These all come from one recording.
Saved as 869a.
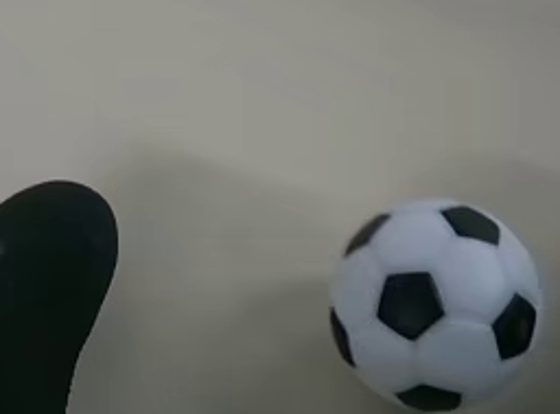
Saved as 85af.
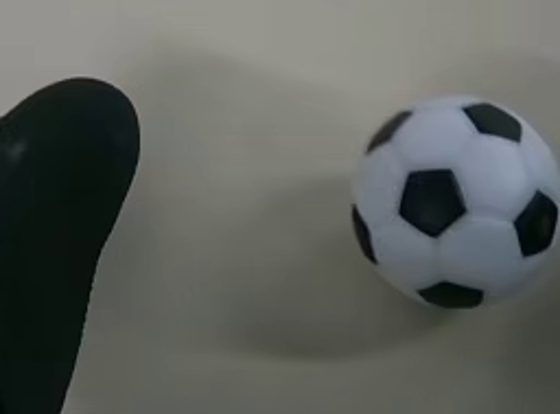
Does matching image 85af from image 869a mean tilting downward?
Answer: yes
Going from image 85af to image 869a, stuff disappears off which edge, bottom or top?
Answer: bottom
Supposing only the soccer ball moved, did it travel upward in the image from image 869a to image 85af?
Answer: yes
